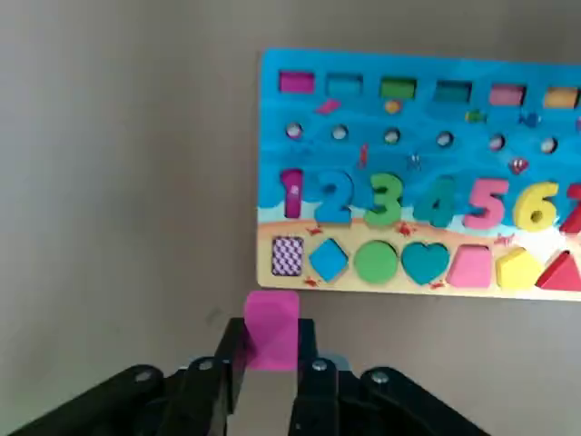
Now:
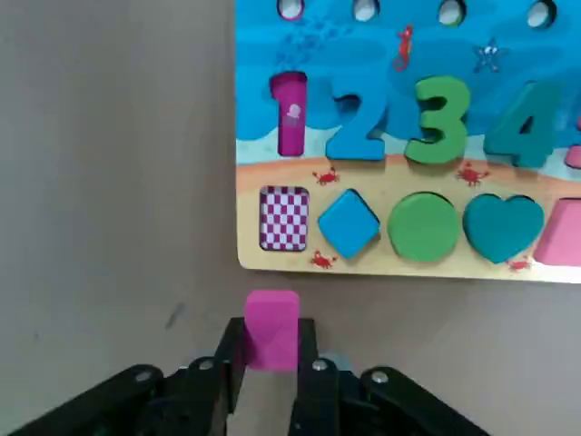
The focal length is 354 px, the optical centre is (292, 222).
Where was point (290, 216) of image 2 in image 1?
[291, 253]
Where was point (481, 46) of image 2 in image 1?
[409, 156]
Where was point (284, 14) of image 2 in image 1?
[289, 134]
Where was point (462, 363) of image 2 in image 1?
[402, 347]
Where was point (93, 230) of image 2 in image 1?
[160, 261]
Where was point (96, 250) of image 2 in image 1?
[161, 274]
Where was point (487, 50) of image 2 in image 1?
[413, 158]
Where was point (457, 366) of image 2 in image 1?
[399, 349]
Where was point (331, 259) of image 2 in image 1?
[317, 281]
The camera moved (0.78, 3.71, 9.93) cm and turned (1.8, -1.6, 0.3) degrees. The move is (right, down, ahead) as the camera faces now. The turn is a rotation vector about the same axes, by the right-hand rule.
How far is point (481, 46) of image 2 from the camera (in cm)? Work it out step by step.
Match in image 1: (409, 156)
Lens distortion: small
With the camera's turn undone = (409, 156) rotated by (-1.8, 1.6, -0.3) degrees = (419, 166)
Shift in y = 166 − 46 = 120 px
Pixels from centre = 166 − 222 = -56 px
Depth = (focal length × move down − pixels from centre × move ahead) ÷ shift = (354 × 3.71 − (-56) × 9.93) ÷ 120 = (1313.34 − (-556.08)) ÷ 120 = 1869.42 ÷ 120 = 15.6 cm
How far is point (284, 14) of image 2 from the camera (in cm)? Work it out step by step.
Match in image 1: (289, 134)
Lens distortion: small
With the camera's turn undone = (289, 134) rotated by (-1.8, 1.6, -0.3) degrees = (298, 146)
Shift in y = 146 − 14 = 132 px
Pixels from centre = 146 − 222 = -76 px
Depth = (focal length × move down − pixels from centre × move ahead) ÷ shift = (354 × 3.71 − (-76) × 9.93) ÷ 132 = (1313.34 − (-754.68)) ÷ 132 = 2068.02 ÷ 132 = 15.7 cm
